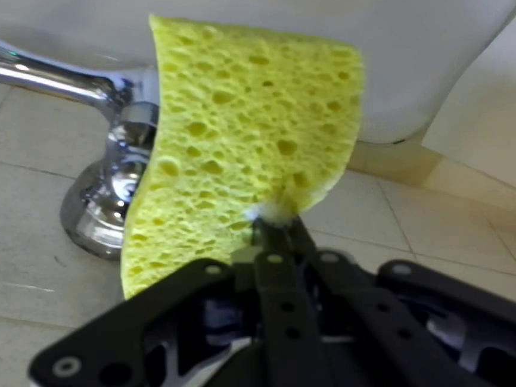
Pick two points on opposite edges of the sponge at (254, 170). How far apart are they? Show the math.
Actual size: about 6.2 cm
Edge pixels: (151, 158), (338, 180)
Size in pixels = sqrt((338 - 151)^2 + (180 - 158)^2) = 188 px
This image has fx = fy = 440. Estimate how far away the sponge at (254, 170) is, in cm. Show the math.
Depth = focal length * actual size / size in pixels = 440 * 6.2 / 188 = 14.5 cm
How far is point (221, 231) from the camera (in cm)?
15.0
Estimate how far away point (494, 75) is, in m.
0.340
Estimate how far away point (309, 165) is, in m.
0.143
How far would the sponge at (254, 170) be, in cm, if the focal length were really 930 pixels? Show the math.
Depth = focal length * actual size / size in pixels = 930 * 6.2 / 188 = 30.7 cm
